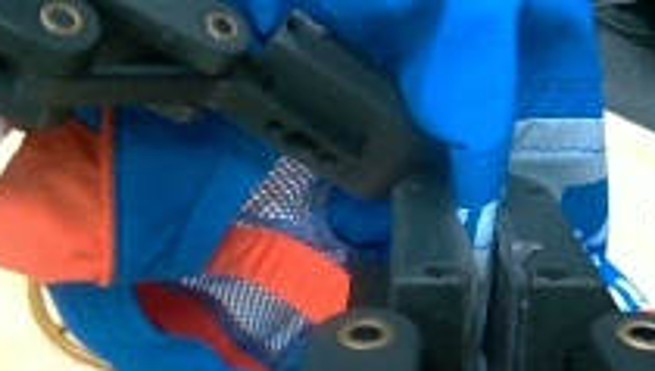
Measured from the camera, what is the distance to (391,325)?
6.8 centimetres

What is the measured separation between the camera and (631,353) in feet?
0.201

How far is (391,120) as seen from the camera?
0.098m

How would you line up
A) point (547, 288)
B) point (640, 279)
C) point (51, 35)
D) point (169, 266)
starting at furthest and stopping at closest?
point (640, 279)
point (169, 266)
point (51, 35)
point (547, 288)

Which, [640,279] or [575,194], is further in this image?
[640,279]

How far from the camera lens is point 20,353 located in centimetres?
35.7

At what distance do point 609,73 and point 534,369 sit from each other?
1.808 meters

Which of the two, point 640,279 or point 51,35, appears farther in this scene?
point 640,279

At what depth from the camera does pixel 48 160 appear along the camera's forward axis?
0.457ft

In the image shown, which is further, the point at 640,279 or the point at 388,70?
the point at 640,279

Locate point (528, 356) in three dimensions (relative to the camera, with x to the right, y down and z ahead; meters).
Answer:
(0.022, 0.019, 0.072)

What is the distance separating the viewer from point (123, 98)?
0.358 ft

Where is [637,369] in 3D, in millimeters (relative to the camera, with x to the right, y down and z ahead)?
(28, 17, 59)

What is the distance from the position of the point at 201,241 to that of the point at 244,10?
48 mm

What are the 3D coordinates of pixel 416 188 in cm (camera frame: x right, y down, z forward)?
(1.3, 0.1, 10.0)

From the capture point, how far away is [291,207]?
124 mm

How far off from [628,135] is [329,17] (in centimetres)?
46.3

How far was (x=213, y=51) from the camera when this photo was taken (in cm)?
10.9

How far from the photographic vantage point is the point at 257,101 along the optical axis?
3.88 inches

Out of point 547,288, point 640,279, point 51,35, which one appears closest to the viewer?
point 547,288

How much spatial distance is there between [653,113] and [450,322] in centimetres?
169.8

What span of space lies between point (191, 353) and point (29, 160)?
0.050 metres
